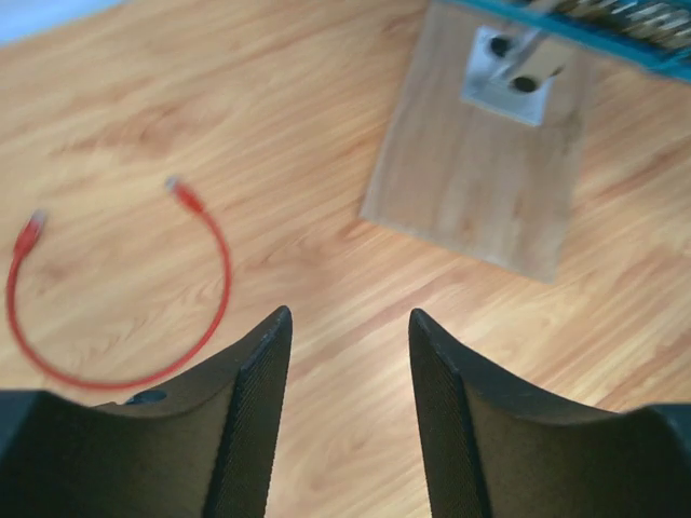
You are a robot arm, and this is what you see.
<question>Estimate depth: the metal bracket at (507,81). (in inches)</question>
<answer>17.6</answer>
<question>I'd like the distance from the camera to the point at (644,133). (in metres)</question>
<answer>0.519</answer>
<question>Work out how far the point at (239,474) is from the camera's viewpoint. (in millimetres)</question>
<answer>83</answer>
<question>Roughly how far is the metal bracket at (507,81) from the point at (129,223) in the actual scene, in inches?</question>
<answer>16.5</answer>
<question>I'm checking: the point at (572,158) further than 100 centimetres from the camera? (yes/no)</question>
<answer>No.</answer>
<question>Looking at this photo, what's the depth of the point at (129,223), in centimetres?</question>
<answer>41.5</answer>
